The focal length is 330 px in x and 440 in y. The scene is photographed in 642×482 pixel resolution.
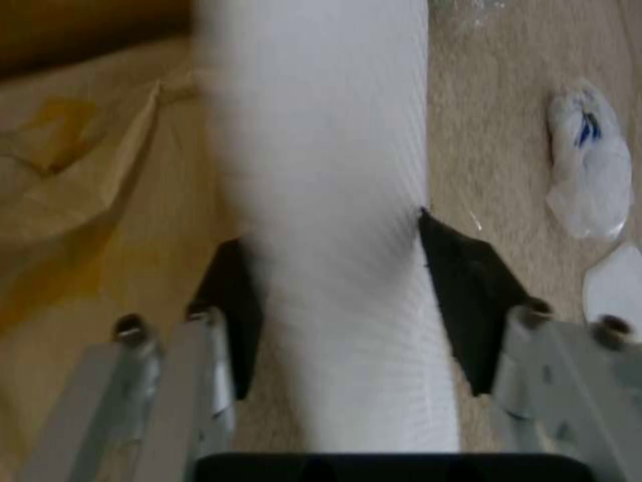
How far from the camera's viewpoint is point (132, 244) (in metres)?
0.119

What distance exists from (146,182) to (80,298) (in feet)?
0.123

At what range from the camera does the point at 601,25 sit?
0.548m

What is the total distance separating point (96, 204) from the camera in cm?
10.8

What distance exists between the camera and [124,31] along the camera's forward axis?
0.117m

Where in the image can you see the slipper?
(334, 201)

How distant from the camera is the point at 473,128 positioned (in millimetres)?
269

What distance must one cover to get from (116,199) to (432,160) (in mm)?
195

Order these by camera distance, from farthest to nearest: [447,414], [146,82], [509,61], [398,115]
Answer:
[509,61], [447,414], [398,115], [146,82]

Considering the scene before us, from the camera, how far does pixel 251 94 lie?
0.368 feet

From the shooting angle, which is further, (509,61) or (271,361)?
(509,61)

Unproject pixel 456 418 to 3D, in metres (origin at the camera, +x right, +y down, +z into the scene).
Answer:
(0.087, 0.085, 0.209)

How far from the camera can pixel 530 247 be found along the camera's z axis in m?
0.313

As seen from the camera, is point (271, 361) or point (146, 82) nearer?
point (146, 82)

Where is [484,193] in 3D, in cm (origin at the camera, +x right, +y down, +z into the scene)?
(13.6, -3.0, 27.0)

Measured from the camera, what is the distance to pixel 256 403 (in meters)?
0.150

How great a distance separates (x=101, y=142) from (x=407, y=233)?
0.121 m

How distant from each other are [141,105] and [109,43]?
0.71 inches
